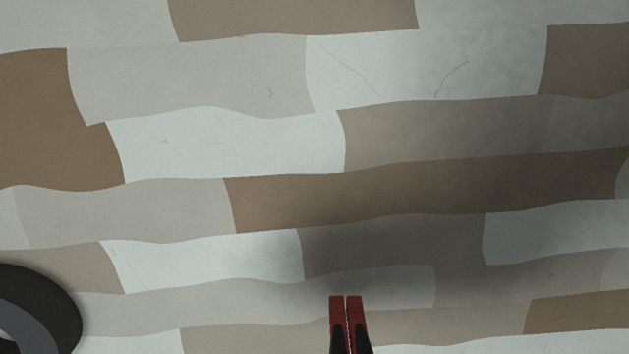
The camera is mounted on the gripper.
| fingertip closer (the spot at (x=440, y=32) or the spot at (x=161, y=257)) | the spot at (x=161, y=257) |
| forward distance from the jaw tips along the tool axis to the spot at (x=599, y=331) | 1.9 cm |
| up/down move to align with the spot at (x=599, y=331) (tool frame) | 3.5 cm down |
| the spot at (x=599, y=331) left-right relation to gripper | right |
